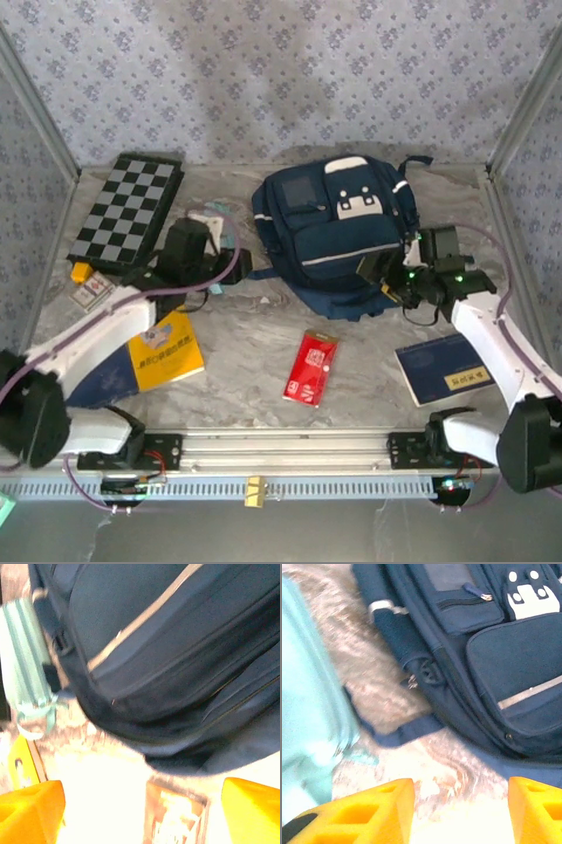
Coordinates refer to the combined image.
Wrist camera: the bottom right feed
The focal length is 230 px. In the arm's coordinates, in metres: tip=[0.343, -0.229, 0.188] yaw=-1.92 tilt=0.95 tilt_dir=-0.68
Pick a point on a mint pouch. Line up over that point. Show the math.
Mint pouch: pixel (296, 710)
Where the gripper would land: (401, 800)
Gap right in the picture ≈ -0.091 m
Gap up in the picture ≈ 0.063 m
Picture right, in the arm's axes = (cos(yaw), sin(yaw)) = (cos(-1.92), sin(-1.92)) = (-0.342, -0.940)
Picture up, in the arm's axes = (-sin(yaw), cos(yaw)) = (0.940, -0.342)
Move = gap right × picture right + gap up × picture up = -0.091 × (-0.342, -0.940) + 0.063 × (0.940, -0.342) = (0.090, 0.064) m
Target = tip + move = (0.343, -0.229) + (0.090, 0.064) = (0.433, -0.165) m
Distance to move = √(0.090² + 0.064²) = 0.110 m
Lined up already (within 0.02 m)? 0.110 ≥ 0.02, so no
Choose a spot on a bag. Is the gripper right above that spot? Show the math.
Bag: pixel (530, 668)
Where the gripper would land: (401, 800)
Gap right in the picture ≈ 0.152 m
Gap up in the picture ≈ 0.166 m
Picture right, in the arm's axes = (cos(yaw), sin(yaw)) = (cos(-1.92), sin(-1.92)) = (-0.342, -0.940)
Picture up, in the arm's axes = (-sin(yaw), cos(yaw)) = (0.940, -0.342)
Move = gap right × picture right + gap up × picture up = 0.152 × (-0.342, -0.940) + 0.166 × (0.940, -0.342) = (0.104, -0.200) m
Target = tip + move = (0.343, -0.229) + (0.104, -0.200) = (0.447, -0.429) m
Distance to move = √(0.104² + (-0.200)²) = 0.225 m
Lined up (within 0.02 m)? 0.225 ≥ 0.02, so no
